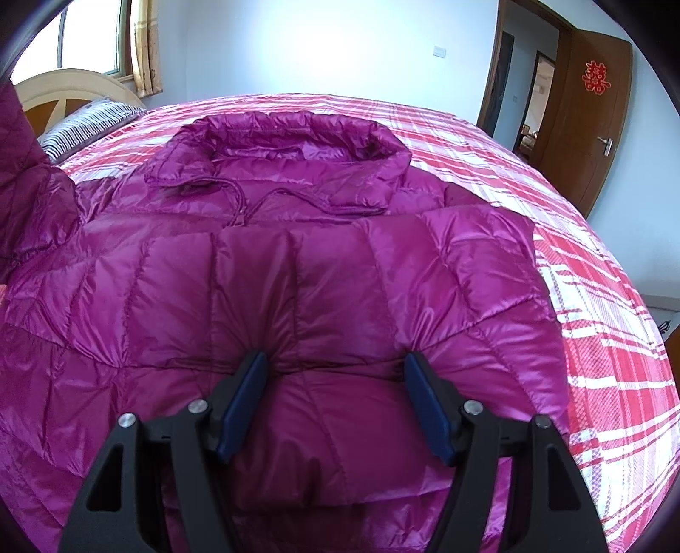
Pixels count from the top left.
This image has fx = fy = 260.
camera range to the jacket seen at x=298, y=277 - 13.8 centimeters
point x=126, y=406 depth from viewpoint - 7.7 centimeters
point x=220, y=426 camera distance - 6.7 centimeters
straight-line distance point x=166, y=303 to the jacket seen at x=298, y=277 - 7.2 centimeters
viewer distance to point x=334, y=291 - 13.5 centimeters
